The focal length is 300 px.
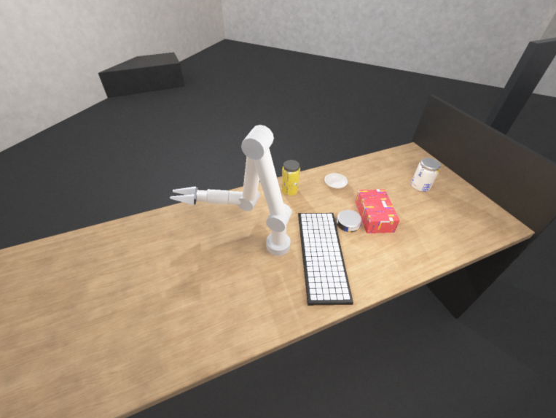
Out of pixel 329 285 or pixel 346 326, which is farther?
pixel 346 326

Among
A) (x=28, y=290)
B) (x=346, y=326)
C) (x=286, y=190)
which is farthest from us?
(x=346, y=326)

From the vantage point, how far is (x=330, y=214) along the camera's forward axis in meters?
1.096

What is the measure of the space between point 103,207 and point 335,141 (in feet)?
6.286

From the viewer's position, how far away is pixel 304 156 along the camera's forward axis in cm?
252.6

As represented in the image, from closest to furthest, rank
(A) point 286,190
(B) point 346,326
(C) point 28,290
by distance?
1. (C) point 28,290
2. (A) point 286,190
3. (B) point 346,326

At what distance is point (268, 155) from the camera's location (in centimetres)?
75.9

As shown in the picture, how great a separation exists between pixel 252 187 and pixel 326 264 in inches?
13.05

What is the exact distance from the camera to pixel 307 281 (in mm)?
901

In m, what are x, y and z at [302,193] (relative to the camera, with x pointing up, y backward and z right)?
(0.061, -1.200, 0.097)

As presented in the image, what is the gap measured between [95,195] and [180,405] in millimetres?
1542

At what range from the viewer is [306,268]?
36.82 inches

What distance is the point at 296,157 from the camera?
2.516 m

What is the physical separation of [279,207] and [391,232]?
45.3cm

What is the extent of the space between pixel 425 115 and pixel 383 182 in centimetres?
40.5

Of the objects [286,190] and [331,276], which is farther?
[286,190]

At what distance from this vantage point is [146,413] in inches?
48.47

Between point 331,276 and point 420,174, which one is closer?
point 331,276

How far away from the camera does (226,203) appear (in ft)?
3.393

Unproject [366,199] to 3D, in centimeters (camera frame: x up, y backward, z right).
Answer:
(3.5, -108.9, 32.0)

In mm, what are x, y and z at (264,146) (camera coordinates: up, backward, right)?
(147, -716, -32)

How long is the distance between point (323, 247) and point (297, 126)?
2.088m

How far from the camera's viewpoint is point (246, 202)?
1030 mm
